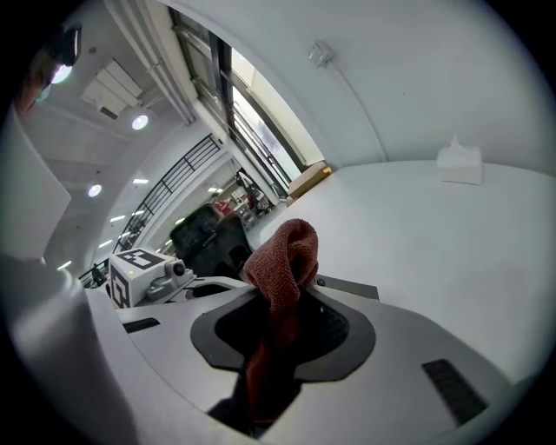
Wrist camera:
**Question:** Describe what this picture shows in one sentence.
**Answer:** A fisheye view from a gripper shows it at a bunched reddish-brown cloth over a white table, with a window, railing and bright ceiling lights in the room beyond.

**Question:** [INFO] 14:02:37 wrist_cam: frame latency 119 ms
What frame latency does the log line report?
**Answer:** 119 ms

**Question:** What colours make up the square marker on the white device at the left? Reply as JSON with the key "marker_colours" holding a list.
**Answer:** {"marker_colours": ["black", "white"]}

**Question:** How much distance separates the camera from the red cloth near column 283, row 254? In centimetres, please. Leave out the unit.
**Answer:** 7.8

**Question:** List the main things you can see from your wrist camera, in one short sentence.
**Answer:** I can see a reddish cloth, a white table, a white tissue box, a dark chair, a cardboard-coloured box, a window and ceiling lights.

